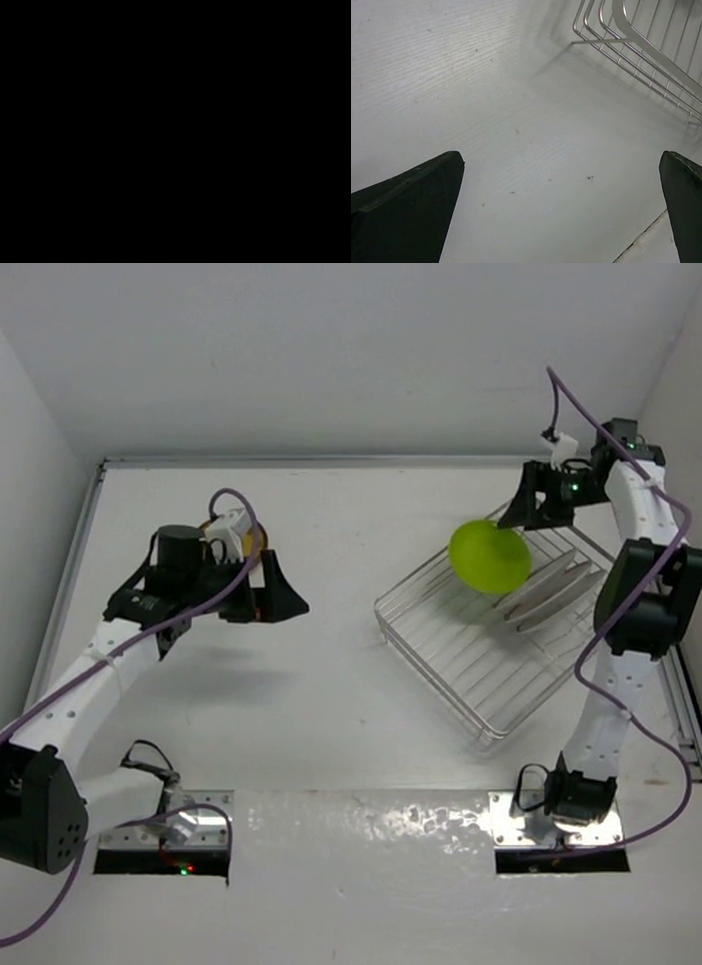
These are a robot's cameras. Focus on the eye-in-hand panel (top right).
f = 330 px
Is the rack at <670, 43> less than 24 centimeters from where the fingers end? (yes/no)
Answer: No.
